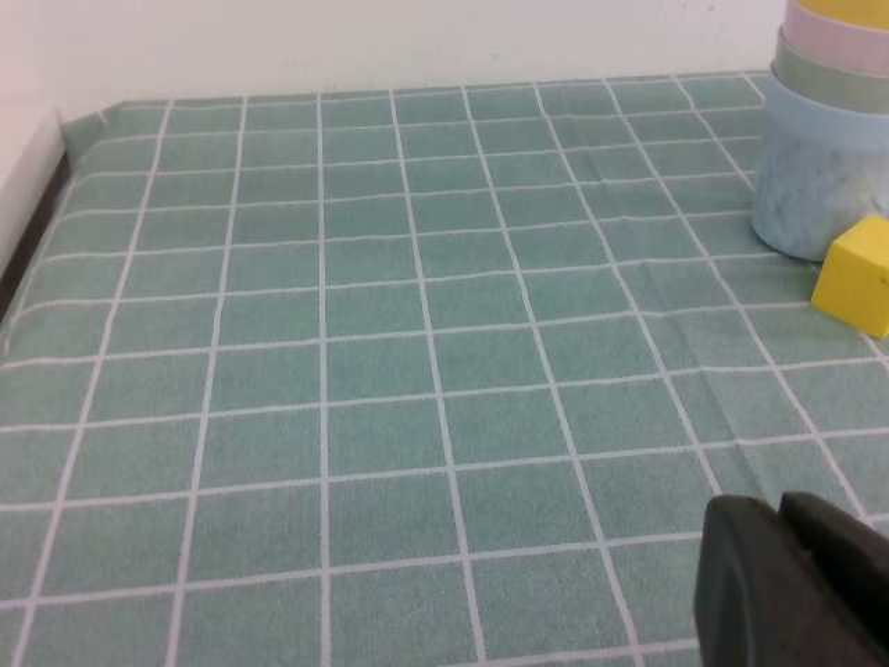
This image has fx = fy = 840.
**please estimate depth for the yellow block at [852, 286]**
37.6 cm

